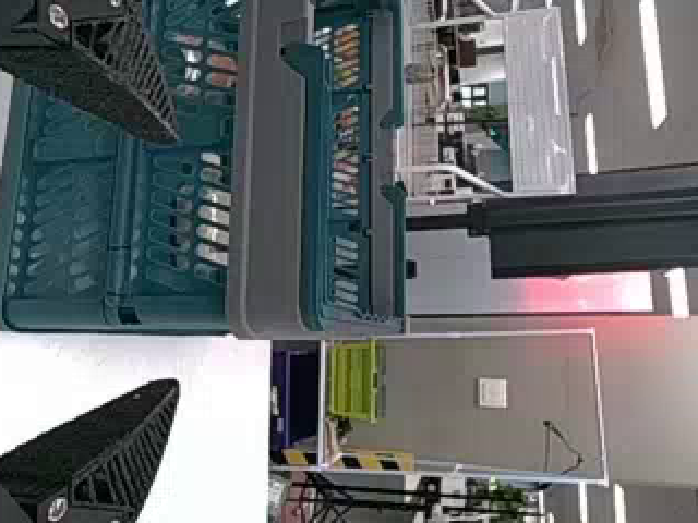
Is the spot at pixel 203,484 nearer to the point the photo was taken from than the spot at pixel 548,367? True or false?
true

How far from the camera would you say the spot at pixel 256,443 is? Use m.
approx. 0.73 m

Say how much deeper the spot at pixel 590,380 sits than the spot at pixel 681,208. Use m.
approx. 0.67 m

I want to know how far the spot at pixel 435,284 is from the camera. Use m.
approx. 2.31 m

what is distance of the spot at pixel 542,203 to the camera
Use m.
approx. 1.50 m

